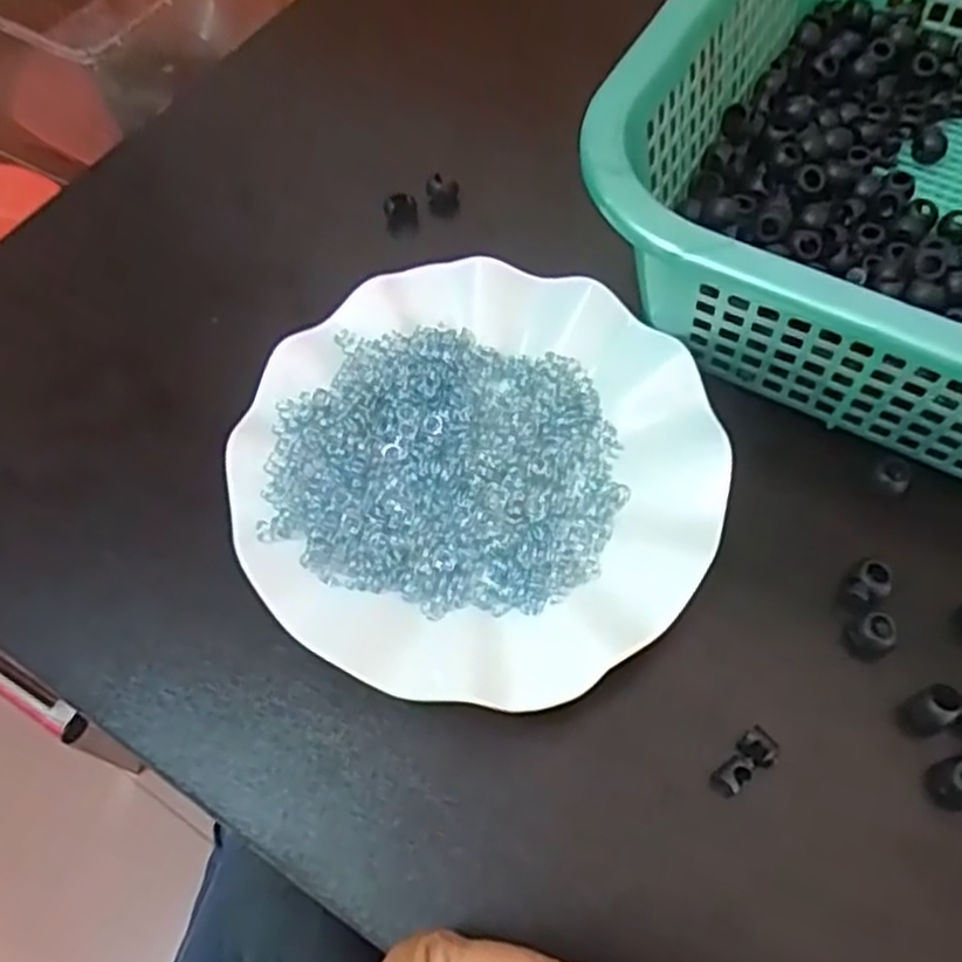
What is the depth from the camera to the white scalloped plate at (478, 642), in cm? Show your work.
Opposite edges: (224, 470), (733, 470)
Physical size across the line of sight ~ 20.1 cm
Size in pixels = 733 - 224 = 509 px
Focal length ~ 830 px
Distance = focal length * physical size / size in pixels = 830 * 20.1 / 509 = 32.8 cm
